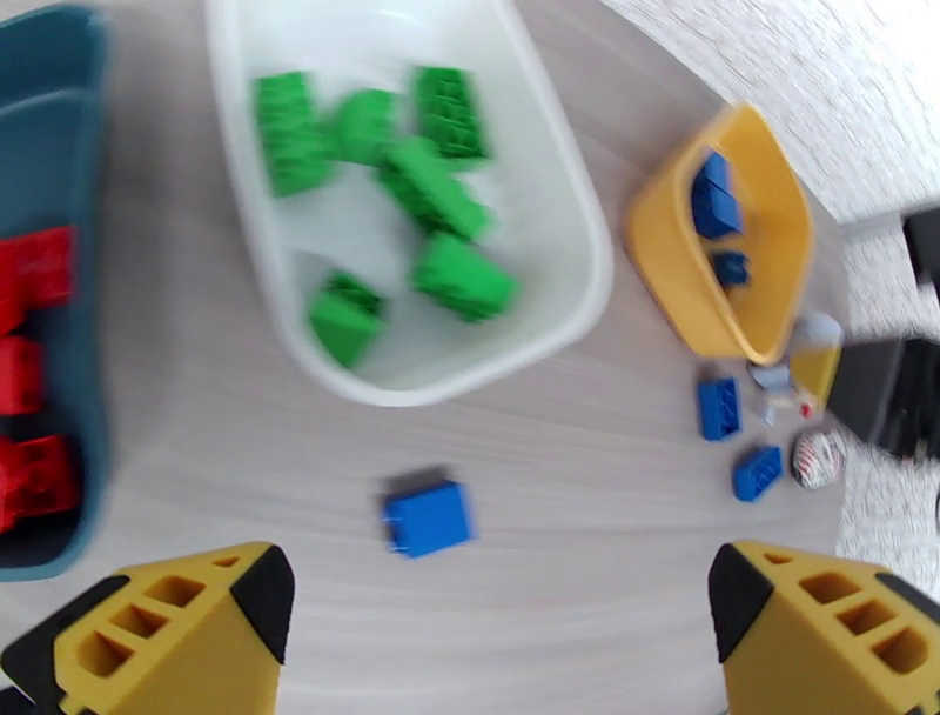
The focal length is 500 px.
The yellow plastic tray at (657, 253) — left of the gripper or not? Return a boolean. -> False
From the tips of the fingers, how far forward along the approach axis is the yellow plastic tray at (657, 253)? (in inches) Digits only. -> 10.0
